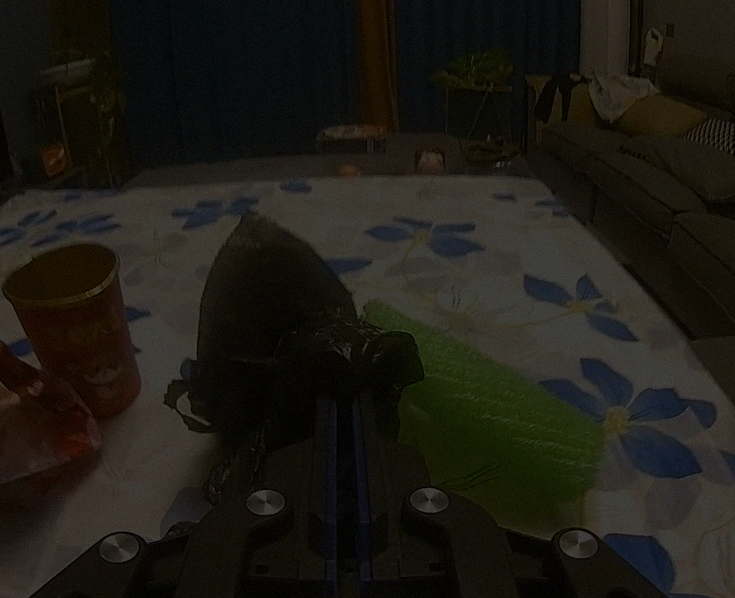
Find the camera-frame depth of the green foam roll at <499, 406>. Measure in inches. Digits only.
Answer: 7.3
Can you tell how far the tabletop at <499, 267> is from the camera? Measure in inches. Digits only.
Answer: 15.0
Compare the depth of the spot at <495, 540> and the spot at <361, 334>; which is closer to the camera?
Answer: spot at <495, 540>
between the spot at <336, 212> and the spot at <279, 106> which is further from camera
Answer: spot at <279, 106>
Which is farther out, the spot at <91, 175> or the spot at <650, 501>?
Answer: spot at <91, 175>
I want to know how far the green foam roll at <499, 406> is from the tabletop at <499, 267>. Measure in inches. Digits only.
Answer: 8.4
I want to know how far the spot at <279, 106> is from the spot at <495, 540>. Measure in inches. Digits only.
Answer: 133.1
